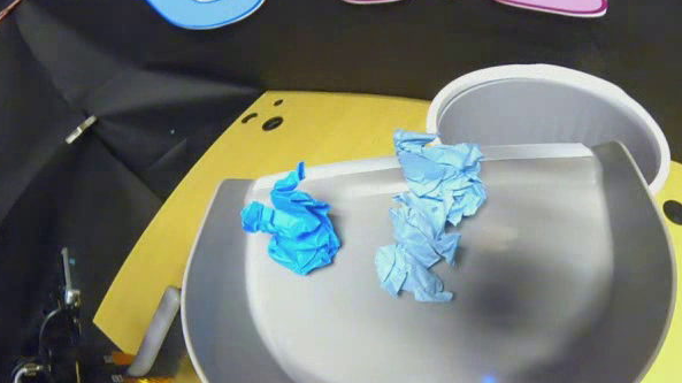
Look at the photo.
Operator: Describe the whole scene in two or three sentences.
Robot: Crumpled blue pieces, some brighter and some paler, lie on or over a smooth grey scoop-like surface. Behind it are a yellow surface and a round grey container with a pale rim. Dark material fills much of the background, with parts of colourful shapes along the top edge.
Operator: Let me know whether the spot at pixel (324, 66) is farther from the camera than 200 cm. Answer yes or no.
Robot: no
Operator: How much distance separates the camera from the spot at pixel (289, 101)? Use cm.
Robot: Depth: 90.8 cm.
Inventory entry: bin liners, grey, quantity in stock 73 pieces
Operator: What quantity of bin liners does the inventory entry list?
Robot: The entry lists 73 pieces in stock.
Operator: Assess if the spot at pixel (305, 182) is at a larger distance from the camera than the spot at pixel (352, 320). Answer yes or no.
Robot: yes
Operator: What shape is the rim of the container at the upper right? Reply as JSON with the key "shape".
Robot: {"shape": "round"}
Operator: Which one is more in the foreground, the open bin at pixel (545, 106) or the grey dustpan at pixel (499, 353)?
Robot: Looks like the grey dustpan.
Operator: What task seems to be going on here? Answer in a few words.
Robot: Clearing up crumpled blue scraps
